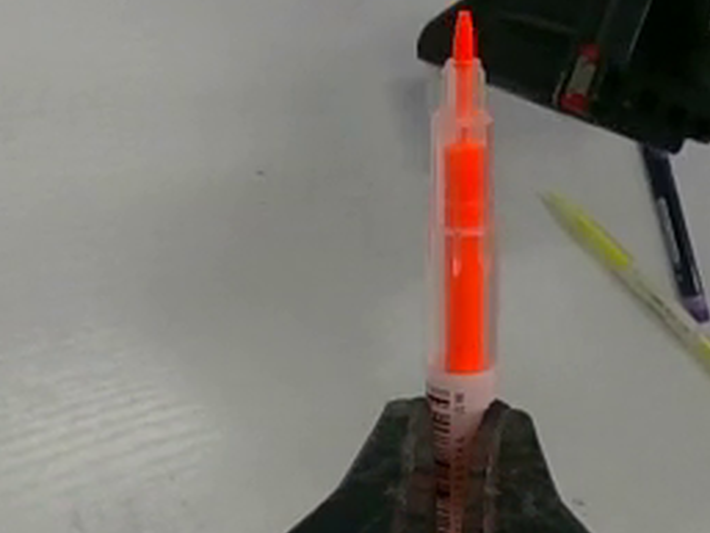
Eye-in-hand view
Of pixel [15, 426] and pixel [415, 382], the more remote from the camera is pixel [415, 382].
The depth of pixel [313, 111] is 39.8 centimeters.
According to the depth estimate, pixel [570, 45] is 32.9 centimeters from the camera.
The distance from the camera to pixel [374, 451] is 12.2 centimeters.
